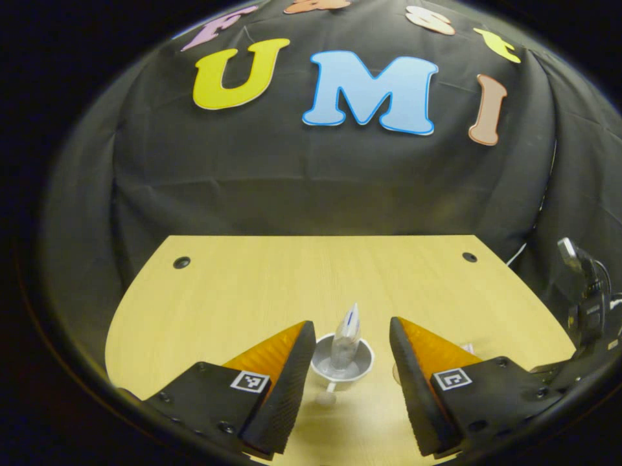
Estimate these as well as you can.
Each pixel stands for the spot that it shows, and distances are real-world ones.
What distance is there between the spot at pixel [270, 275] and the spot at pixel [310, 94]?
About 58.2 cm

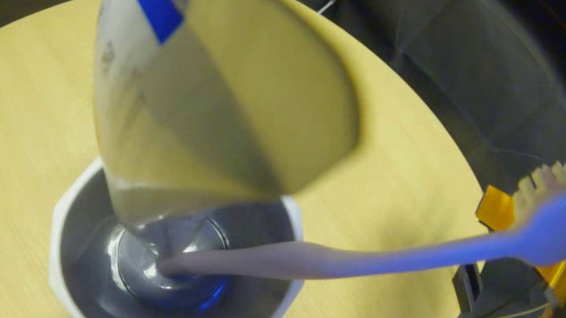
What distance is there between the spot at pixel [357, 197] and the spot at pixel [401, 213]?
About 8.7 cm

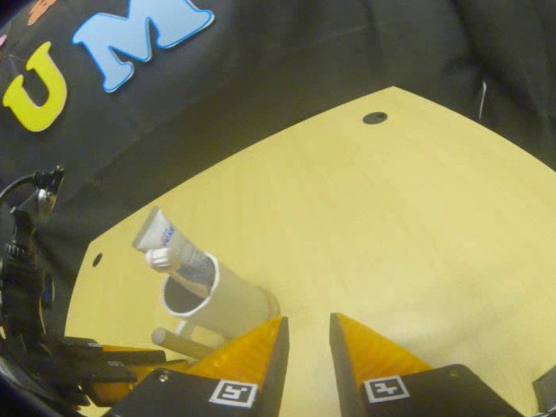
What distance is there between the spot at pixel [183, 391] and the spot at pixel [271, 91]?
About 65.4 cm

